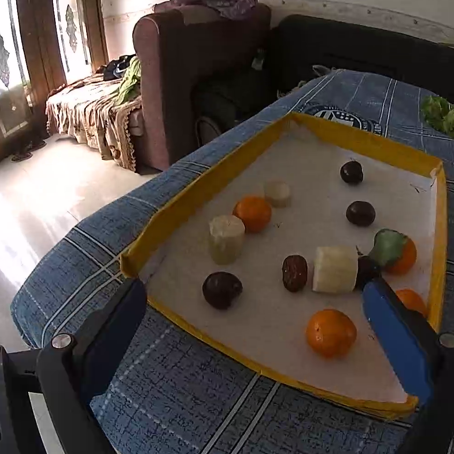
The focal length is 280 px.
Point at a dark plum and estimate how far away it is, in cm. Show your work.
Pixel: (221, 289)
Edge pixels: (208, 303), (233, 274)
Size in pixels = √((233 - 208)² + (303 - 274)²) = 38 px
Real size ≈ 2.8 cm
Distance = focal length · real size / size in pixels = 280 · 2.8 / 38 = 20.6 cm
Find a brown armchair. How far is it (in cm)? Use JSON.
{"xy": [188, 75], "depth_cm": 127.0}
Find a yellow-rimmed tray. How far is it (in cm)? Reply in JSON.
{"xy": [439, 213], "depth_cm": 24.9}
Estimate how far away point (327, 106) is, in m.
0.486
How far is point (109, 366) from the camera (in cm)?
6.9
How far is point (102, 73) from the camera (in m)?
2.210
